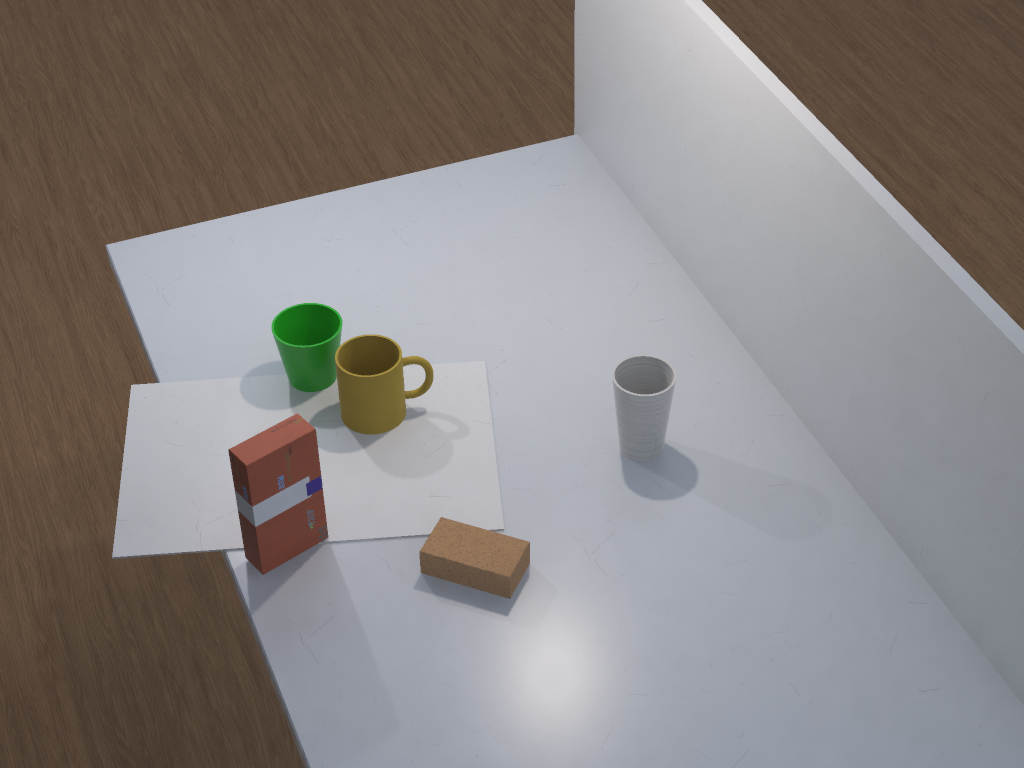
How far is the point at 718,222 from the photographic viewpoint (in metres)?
2.340

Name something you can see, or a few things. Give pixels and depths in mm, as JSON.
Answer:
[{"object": "cup", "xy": [643, 405], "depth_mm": 2135}, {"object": "box", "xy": [279, 493], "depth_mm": 2021}]

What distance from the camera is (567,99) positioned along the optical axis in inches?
164.00

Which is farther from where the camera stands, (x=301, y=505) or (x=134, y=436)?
(x=134, y=436)

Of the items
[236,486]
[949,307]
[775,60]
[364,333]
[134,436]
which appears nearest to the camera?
[949,307]

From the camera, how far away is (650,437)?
217.6 cm

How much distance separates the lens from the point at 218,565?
3083 millimetres

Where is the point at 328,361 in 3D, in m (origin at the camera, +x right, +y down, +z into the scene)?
(-0.226, -0.028, 2.282)

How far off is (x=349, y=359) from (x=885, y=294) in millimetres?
663

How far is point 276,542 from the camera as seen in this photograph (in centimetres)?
205.9

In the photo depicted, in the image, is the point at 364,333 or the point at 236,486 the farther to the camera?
the point at 364,333

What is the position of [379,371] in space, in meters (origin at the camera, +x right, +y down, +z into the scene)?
(-0.163, -0.015, 2.284)

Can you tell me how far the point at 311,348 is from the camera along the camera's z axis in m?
2.250

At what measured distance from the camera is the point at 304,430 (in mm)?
2005

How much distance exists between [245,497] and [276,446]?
70 millimetres

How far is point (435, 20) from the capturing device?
444.6 cm

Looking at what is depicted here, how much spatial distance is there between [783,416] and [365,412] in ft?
1.669

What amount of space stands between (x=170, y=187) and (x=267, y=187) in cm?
20.6
